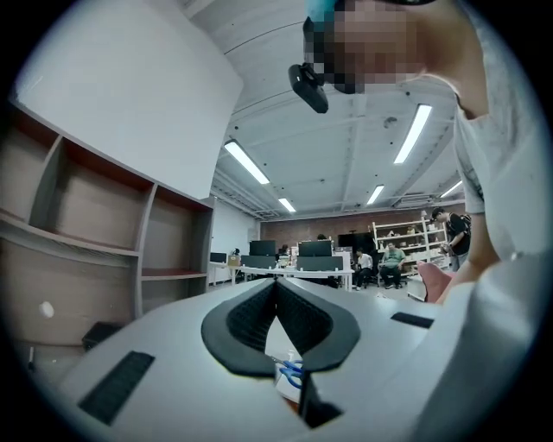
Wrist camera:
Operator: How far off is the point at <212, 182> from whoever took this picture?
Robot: The point at <212, 182> sits about 3.285 meters away.
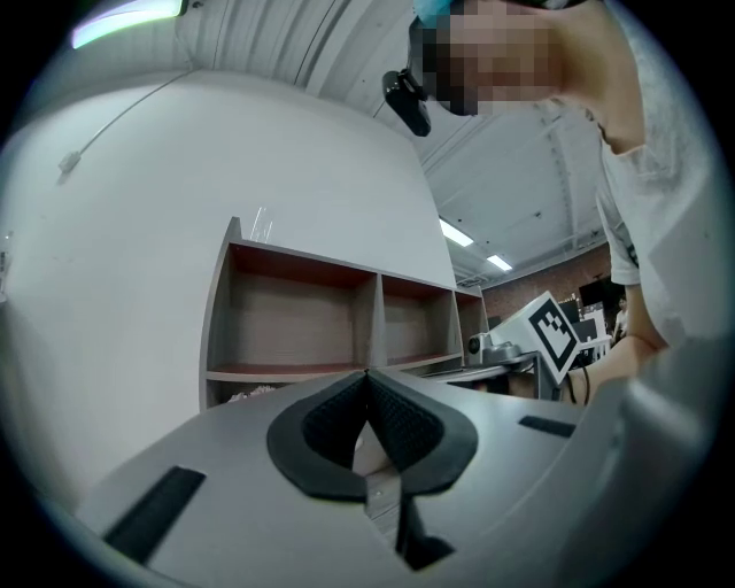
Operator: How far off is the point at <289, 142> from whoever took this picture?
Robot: The point at <289, 142> sits about 0.570 meters away.
